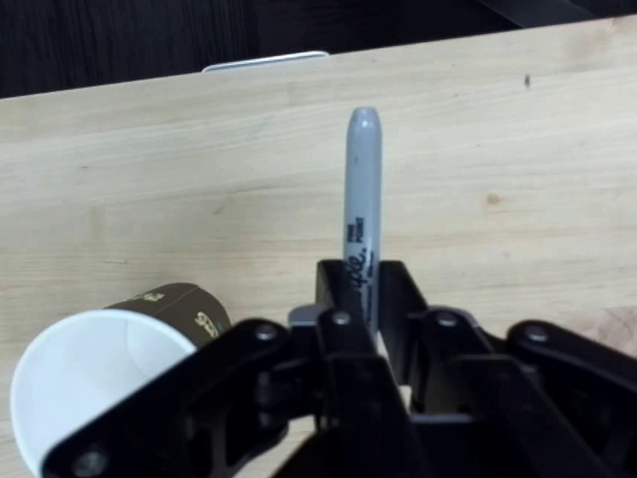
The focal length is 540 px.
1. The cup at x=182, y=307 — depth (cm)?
24.4 cm.
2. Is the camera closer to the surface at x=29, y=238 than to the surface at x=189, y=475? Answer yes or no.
No.
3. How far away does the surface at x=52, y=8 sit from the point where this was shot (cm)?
111.5 cm.
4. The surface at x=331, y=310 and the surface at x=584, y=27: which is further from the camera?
The surface at x=584, y=27.
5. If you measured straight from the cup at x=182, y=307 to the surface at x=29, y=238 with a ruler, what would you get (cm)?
12.7 cm.
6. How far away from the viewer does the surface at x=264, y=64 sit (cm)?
29.2 cm.
